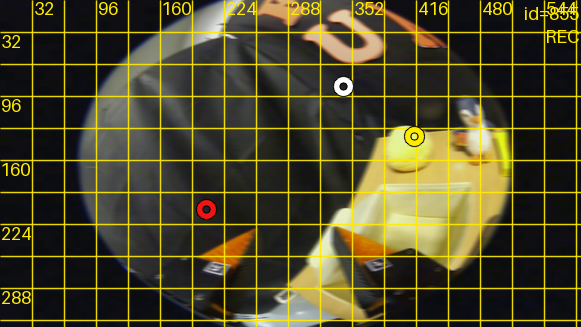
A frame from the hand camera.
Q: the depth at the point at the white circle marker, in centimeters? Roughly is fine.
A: 68 cm
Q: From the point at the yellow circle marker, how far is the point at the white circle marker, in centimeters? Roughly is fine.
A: 54 cm
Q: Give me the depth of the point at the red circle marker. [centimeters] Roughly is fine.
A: 53 cm
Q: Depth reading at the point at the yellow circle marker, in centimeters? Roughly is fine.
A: 34 cm
